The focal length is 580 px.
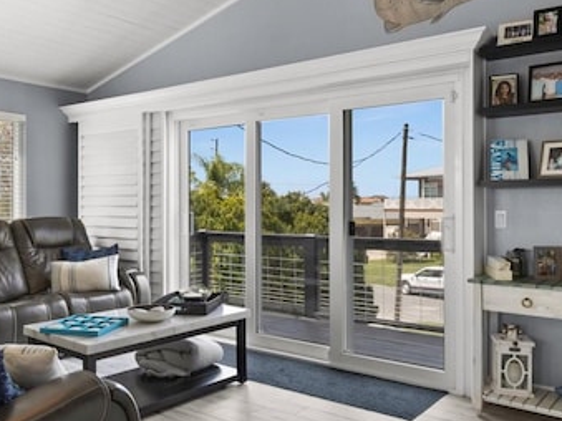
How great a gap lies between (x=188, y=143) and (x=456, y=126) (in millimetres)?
2466

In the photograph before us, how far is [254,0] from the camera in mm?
4759

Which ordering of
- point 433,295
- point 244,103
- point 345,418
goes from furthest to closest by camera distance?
point 244,103, point 433,295, point 345,418

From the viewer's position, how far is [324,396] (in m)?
3.65

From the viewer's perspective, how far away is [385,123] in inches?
161

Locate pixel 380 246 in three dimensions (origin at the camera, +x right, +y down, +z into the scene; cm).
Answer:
(69, 25, 415)

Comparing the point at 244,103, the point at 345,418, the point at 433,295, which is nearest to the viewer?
the point at 345,418

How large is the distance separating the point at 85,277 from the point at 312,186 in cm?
199

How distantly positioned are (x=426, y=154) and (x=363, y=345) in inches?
56.2

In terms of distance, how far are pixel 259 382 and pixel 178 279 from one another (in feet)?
5.65

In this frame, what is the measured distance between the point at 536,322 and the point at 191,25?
3.64 m

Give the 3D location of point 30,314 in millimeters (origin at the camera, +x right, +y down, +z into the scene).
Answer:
(-1815, 749, 4118)

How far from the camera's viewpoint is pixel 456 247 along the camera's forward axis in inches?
149

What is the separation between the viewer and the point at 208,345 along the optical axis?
3.84m

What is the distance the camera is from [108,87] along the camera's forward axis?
5959mm

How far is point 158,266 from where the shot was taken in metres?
5.33

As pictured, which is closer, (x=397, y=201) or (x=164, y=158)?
(x=397, y=201)

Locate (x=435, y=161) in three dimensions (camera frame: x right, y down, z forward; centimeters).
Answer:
(101, -32, 391)

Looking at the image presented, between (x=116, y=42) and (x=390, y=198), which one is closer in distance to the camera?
(x=390, y=198)

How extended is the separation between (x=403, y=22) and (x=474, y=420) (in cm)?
255

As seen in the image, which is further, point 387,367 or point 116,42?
point 116,42

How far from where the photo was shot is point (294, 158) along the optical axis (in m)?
4.57

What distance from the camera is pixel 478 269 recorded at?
3.61 meters
